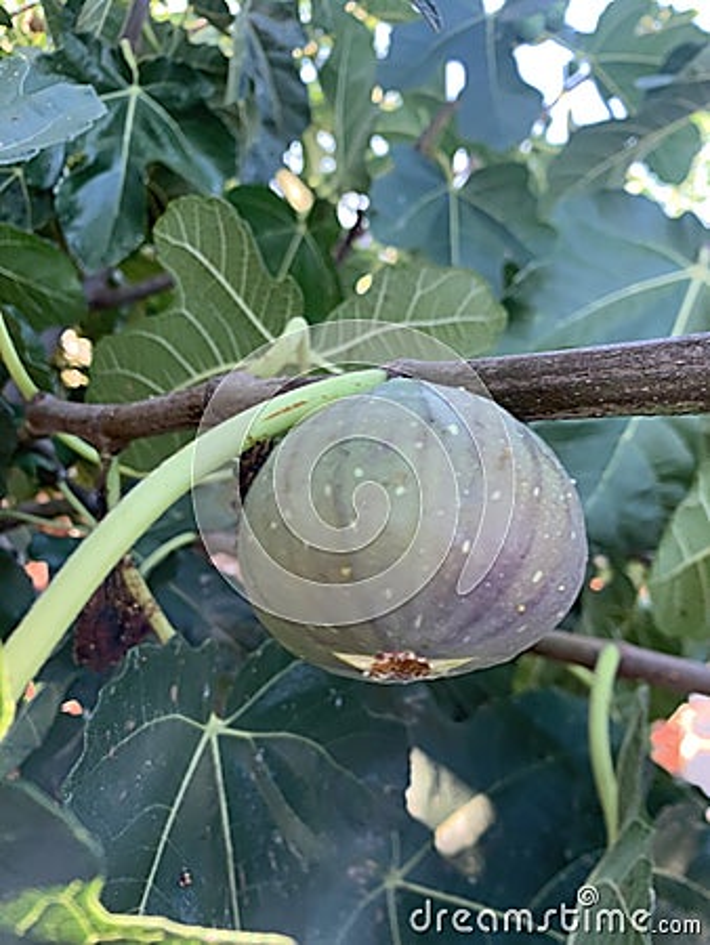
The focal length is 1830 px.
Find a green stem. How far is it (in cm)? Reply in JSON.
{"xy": [603, 738], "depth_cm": 36.9}
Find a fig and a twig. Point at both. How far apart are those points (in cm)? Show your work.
Fig: at (410, 536), depth: about 26.3 cm
Twig: at (124, 292), depth: about 43.9 cm
Gap in the image plane: about 8.2 cm
Depth gap = 43.9 - 26.3 = 17.6 cm
Distance = sqrt(gap in the image plane^2 + depth gap^2) = sqrt(8.2^2 + 17.6^2) = 19.4 cm
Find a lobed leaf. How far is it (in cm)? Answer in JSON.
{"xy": [198, 311], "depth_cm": 37.8}
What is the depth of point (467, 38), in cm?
44.4
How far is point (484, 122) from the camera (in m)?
0.45
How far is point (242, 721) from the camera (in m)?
0.35
